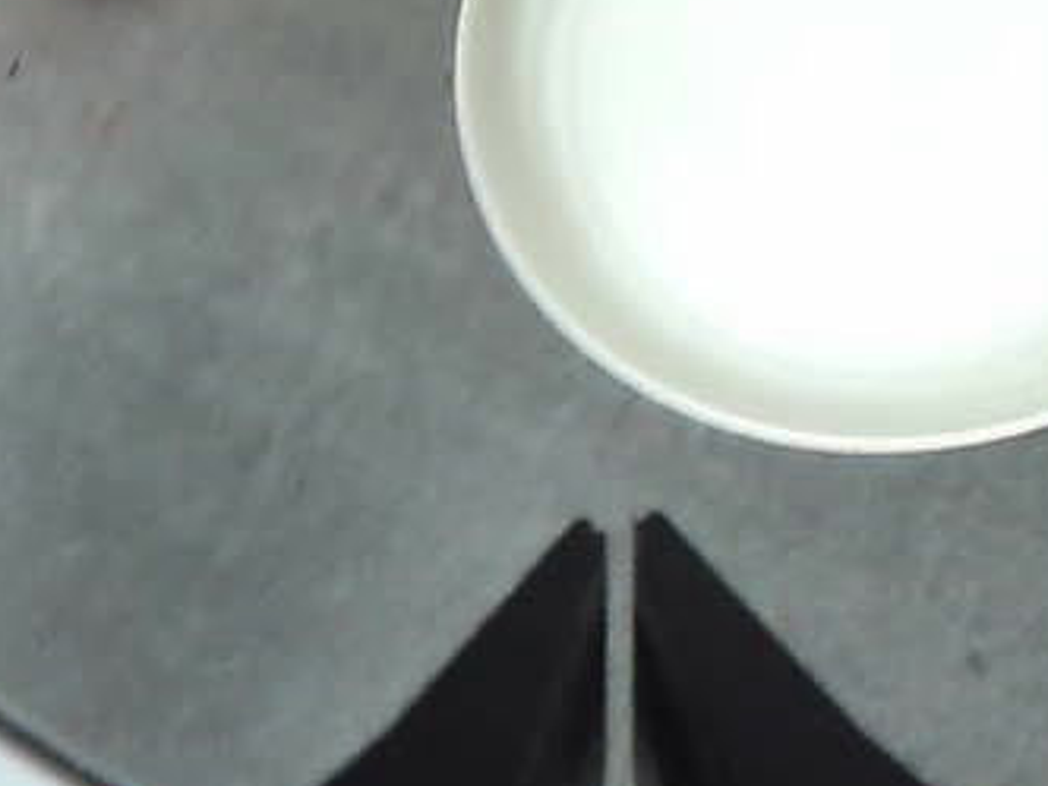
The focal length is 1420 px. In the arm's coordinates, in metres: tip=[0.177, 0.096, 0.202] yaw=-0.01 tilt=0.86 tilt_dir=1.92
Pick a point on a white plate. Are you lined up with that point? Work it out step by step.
White plate: at (935, 7)
Going straight down, the gripper lands at: (959, 729)
Offset right in the picture ≈ 0.011 m
Offset up in the picture ≈ 0.155 m
Picture right, in the arm's axes = (cos(yaw), sin(yaw)) = (cos(-0.01), sin(-0.01)) = (1.000, -0.010)
Picture up, in the arm's axes = (-sin(yaw), cos(yaw)) = (0.010, 1.000)
Move = offset right · picture right + offset up · picture up = 0.011 · (1.000, -0.010) + 0.155 · (0.010, 1.000) = (0.013, 0.155) m
Target = tip + move = (0.177, 0.096) + (0.013, 0.155) = (0.190, 0.251) m
Distance to move = √(0.013² + 0.155²) = 0.156 m
Lined up (within 0.02 m)? 0.156 ≥ 0.02, so no
